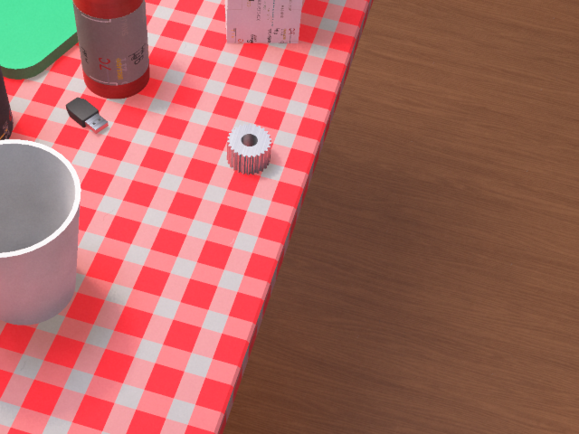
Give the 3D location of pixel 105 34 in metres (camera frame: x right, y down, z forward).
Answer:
(-0.129, -0.128, 0.682)

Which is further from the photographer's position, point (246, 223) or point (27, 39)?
point (27, 39)

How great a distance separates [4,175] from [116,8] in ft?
0.48

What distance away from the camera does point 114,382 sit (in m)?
0.60

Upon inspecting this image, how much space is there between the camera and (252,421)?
124.7 centimetres

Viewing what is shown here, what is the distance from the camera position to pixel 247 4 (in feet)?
2.45

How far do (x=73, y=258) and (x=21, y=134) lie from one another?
0.519 ft

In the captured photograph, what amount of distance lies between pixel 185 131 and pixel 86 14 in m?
0.11

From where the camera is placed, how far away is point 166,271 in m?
0.65

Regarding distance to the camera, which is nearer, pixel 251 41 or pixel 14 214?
pixel 14 214

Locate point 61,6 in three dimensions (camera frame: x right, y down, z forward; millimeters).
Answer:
(-184, -169, 783)

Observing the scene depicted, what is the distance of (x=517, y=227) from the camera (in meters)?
1.46

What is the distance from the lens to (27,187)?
606 millimetres

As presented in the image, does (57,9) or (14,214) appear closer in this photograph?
(14,214)

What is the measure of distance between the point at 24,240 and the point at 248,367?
690 mm

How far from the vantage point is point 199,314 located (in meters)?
0.63

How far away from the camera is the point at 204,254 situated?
0.66 metres
